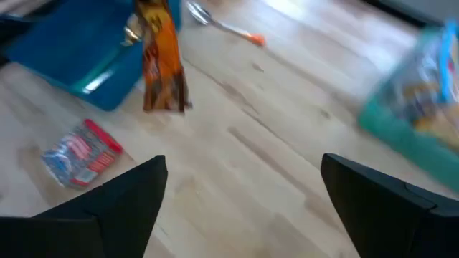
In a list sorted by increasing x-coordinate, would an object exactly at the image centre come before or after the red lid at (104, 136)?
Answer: after
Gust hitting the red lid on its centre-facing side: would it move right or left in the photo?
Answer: left
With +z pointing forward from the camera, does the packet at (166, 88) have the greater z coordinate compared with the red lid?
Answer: no
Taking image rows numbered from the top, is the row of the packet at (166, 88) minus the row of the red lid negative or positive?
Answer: negative
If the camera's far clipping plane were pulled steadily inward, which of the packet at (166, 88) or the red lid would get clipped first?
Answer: the red lid
